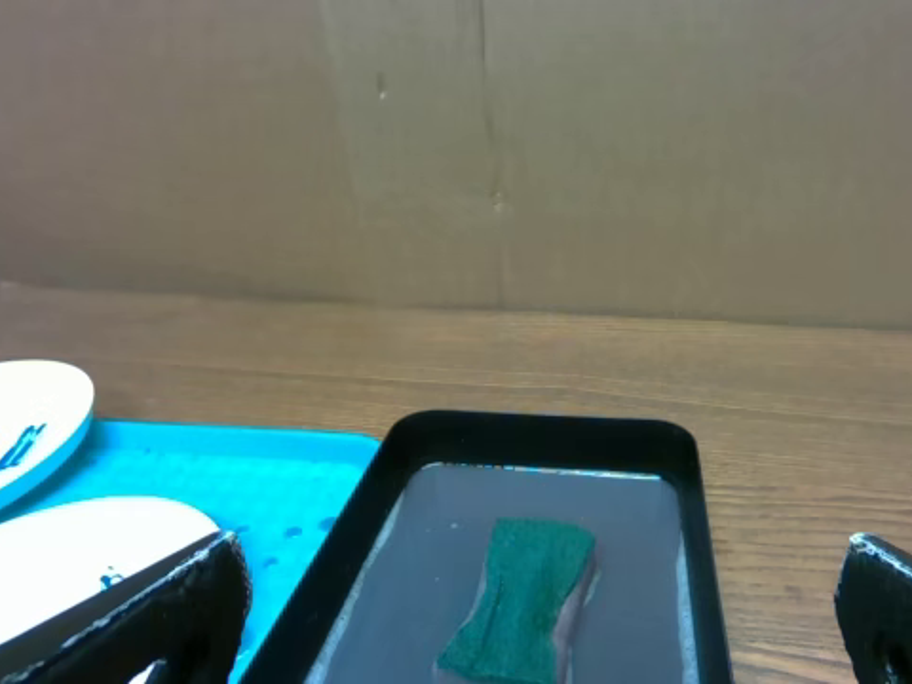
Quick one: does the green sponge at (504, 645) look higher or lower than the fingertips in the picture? lower
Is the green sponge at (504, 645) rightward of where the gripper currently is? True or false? false
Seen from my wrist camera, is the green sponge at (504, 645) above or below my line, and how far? down 0.16 meters
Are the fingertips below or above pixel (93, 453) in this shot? below
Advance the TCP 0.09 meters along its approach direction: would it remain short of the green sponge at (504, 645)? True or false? true
